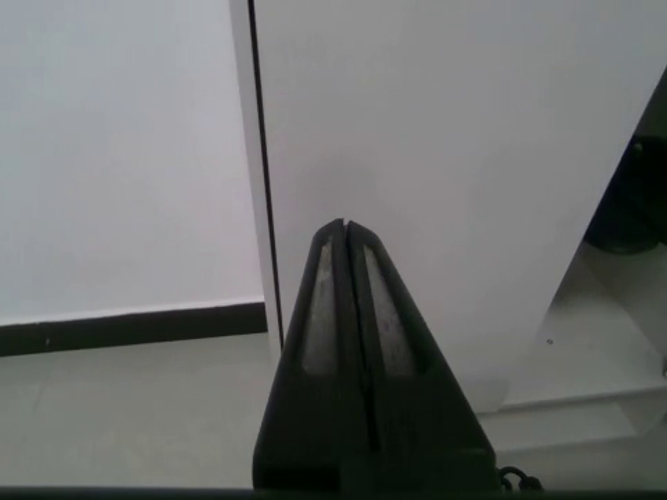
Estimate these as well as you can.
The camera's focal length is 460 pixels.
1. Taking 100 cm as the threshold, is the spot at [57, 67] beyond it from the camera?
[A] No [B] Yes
A
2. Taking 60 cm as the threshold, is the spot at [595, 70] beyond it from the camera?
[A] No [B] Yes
A
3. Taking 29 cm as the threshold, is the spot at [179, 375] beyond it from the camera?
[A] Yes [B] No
A
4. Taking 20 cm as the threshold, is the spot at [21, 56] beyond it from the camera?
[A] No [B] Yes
B
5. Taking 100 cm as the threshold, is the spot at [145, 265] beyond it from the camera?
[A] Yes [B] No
B
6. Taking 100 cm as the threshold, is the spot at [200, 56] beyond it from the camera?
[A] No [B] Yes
A
